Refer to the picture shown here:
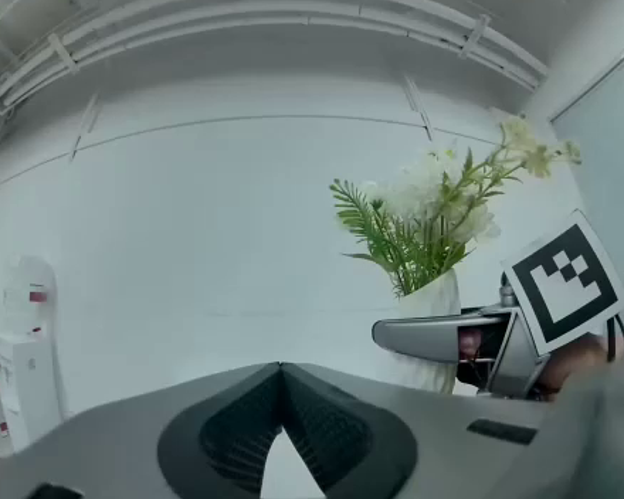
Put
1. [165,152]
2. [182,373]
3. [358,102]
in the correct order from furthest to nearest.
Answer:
[358,102] > [165,152] > [182,373]

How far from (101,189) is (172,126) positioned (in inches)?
27.17

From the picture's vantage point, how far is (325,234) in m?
1.179

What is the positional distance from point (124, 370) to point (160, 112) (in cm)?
184.6

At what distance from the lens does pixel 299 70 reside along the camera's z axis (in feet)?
4.977

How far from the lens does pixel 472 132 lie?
5.253 feet

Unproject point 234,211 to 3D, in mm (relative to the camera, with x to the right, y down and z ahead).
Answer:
(-433, -215, 1145)

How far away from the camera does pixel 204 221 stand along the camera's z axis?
1109 mm

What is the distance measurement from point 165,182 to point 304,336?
4.099 ft

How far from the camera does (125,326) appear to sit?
0.907 metres

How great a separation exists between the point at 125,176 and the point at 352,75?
1974 mm

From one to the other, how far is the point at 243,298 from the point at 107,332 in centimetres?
88.7

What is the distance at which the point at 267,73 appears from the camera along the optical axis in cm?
147.1

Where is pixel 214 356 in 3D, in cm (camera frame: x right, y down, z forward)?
(-48.6, 55.1, 95.1)

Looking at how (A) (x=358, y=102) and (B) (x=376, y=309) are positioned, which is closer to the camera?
(B) (x=376, y=309)

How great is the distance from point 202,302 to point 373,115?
172.4cm

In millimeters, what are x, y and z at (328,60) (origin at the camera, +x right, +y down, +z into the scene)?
(192, -1726, 1596)

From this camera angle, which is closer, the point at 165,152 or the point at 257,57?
the point at 165,152

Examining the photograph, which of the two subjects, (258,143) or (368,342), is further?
(258,143)

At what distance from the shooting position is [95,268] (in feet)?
3.113

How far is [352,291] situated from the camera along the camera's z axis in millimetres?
1123

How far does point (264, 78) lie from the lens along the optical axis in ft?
4.755

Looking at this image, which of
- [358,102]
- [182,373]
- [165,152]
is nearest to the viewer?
[182,373]
